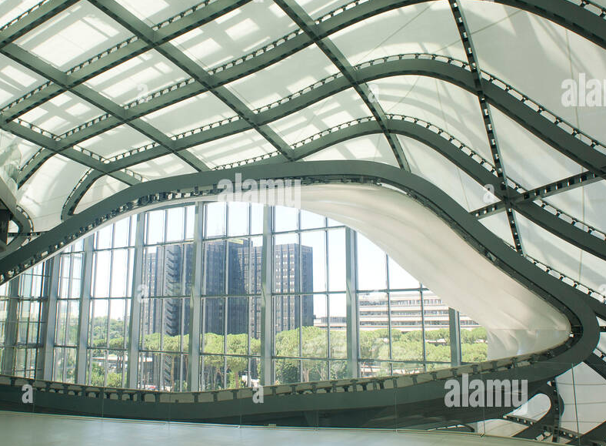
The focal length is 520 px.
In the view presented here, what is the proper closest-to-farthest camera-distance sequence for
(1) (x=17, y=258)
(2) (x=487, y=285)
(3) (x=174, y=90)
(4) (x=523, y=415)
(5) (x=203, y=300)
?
1. (4) (x=523, y=415)
2. (1) (x=17, y=258)
3. (2) (x=487, y=285)
4. (3) (x=174, y=90)
5. (5) (x=203, y=300)

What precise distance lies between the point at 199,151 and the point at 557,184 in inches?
773

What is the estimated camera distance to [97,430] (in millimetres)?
9582

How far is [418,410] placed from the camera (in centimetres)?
996

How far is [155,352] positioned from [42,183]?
14.9m

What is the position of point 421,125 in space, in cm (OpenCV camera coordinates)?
(563, -467, 2586)

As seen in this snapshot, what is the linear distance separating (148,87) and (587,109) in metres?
18.3

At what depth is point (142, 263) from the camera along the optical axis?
4108 centimetres

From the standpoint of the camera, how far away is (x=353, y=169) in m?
18.0

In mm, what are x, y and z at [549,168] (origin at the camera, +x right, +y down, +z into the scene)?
(9253, -2052, 20628)

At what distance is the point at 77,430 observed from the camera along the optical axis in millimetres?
9632

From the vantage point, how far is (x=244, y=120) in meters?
27.0

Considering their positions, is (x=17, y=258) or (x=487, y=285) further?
(x=487, y=285)

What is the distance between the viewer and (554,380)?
9.76 metres

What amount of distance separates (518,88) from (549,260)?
8965mm

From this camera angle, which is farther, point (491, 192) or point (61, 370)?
point (61, 370)

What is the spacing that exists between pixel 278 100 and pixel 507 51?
11.4 m

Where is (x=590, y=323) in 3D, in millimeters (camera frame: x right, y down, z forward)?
(8635, 3043, 16536)

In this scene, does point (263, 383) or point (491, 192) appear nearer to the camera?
point (491, 192)

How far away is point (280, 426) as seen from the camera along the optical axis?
1057 centimetres

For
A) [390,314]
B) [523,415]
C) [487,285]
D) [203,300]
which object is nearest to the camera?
[523,415]

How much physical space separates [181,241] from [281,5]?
24267mm

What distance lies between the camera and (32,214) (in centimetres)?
3618
